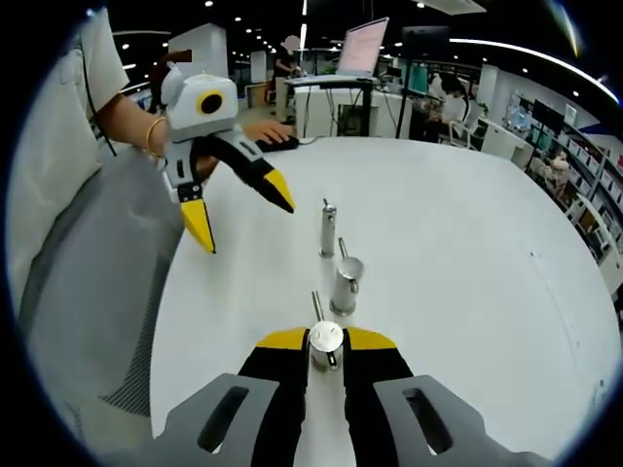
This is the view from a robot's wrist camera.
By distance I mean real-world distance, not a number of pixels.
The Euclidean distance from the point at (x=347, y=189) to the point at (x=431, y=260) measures 7.0 inches.
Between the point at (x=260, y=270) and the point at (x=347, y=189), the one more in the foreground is the point at (x=260, y=270).
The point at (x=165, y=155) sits 5.9 inches from the camera.
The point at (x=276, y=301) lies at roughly 7.6 inches from the camera.
